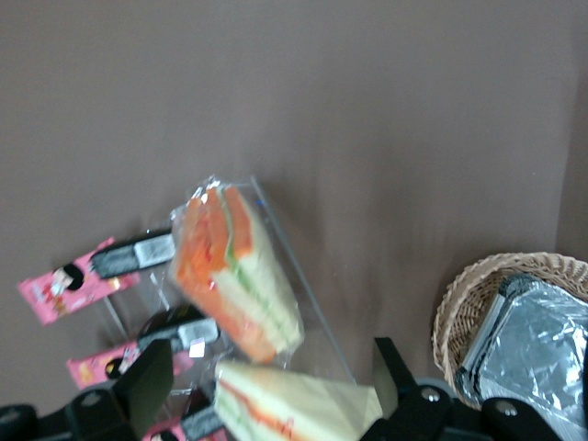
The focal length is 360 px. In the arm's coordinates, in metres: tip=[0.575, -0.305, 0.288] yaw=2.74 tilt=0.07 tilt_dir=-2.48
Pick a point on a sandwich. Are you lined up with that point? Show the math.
Sandwich: pixel (235, 275)
Going straight down, the gripper lands at: (280, 292)
Offset right in the image ≈ -0.024 m
Offset up in the image ≈ 0.020 m
Image right, in the arm's axes = (cos(yaw), sin(yaw)) = (cos(2.74), sin(2.74)) = (-0.920, 0.391)
Image up, in the arm's axes = (-sin(yaw), cos(yaw)) = (-0.391, -0.920)
Move = offset right × image right + offset up × image up = -0.024 × (-0.920, 0.391) + 0.020 × (-0.391, -0.920) = (0.014, -0.028) m
Goal = tip + move = (0.575, -0.305) + (0.014, -0.028) = (0.589, -0.333) m
Length of the move = √(0.014² + (-0.028)²) = 0.031 m
Lined up (within 0.02 m)? 0.031 ≥ 0.02, so no
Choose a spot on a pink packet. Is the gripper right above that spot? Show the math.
Pink packet: pixel (55, 280)
Going straight down, the gripper lands at: (280, 292)
Offset right in the image ≈ -0.242 m
Offset up in the image ≈ -0.021 m (as if seen from straight overhead; perspective puts the point's pixel above the landing spot)
Image right, in the arm's axes = (cos(yaw), sin(yaw)) = (cos(2.74), sin(2.74)) = (-0.920, 0.391)
Image up, in the arm's axes = (-sin(yaw), cos(yaw)) = (-0.391, -0.920)
Move = offset right × image right + offset up × image up = -0.242 × (-0.920, 0.391) + (-0.021) × (-0.391, -0.920) = (0.231, -0.075) m
Goal = tip + move = (0.575, -0.305) + (0.231, -0.075) = (0.806, -0.380) m
Length of the move = √(0.231² + (-0.075)²) = 0.243 m
Lined up (within 0.02 m)? 0.243 ≥ 0.02, so no
